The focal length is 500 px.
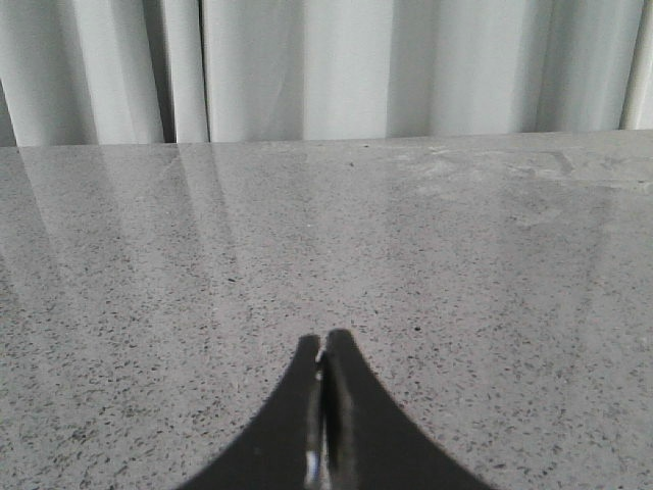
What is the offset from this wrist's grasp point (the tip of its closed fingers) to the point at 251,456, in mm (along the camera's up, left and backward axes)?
(2, 13, 48)

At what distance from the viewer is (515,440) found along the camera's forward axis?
0.20 meters

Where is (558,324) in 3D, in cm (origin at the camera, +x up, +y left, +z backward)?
(-4.9, -12.8, -27.4)

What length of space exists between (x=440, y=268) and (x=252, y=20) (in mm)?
416

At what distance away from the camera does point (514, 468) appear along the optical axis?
0.633 ft

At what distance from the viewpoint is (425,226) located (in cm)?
39.9

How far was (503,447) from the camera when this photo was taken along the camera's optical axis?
0.20 metres

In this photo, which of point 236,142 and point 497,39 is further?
point 236,142

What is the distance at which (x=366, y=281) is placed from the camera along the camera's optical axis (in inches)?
12.69

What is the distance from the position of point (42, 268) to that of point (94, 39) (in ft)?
1.22

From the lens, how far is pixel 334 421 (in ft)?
0.29

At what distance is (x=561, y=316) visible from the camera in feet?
0.92

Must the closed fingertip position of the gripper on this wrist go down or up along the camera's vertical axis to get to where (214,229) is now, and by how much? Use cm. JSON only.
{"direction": "up", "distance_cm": 3.5}

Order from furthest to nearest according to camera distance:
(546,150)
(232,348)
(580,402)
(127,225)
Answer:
(546,150) → (127,225) → (232,348) → (580,402)

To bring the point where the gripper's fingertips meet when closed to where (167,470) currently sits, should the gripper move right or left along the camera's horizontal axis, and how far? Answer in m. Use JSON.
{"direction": "left", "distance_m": 0.063}

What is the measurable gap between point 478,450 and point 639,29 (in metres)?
0.61

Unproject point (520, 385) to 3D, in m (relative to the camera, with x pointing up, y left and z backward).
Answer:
(-0.070, -0.091, -0.233)

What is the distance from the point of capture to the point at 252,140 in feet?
2.17

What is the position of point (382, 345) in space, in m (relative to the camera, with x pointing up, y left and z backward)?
(-0.059, -0.031, -0.262)

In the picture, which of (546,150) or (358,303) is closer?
(358,303)

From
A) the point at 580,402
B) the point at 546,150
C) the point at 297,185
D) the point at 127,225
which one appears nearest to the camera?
the point at 580,402

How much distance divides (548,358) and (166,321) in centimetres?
20.5

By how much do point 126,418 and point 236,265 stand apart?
14.0 cm

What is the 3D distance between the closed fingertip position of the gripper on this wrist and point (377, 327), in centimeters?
16.4

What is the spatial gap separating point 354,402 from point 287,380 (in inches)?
0.56

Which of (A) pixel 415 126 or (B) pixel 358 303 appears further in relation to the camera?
(A) pixel 415 126

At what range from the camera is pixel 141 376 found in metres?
0.25
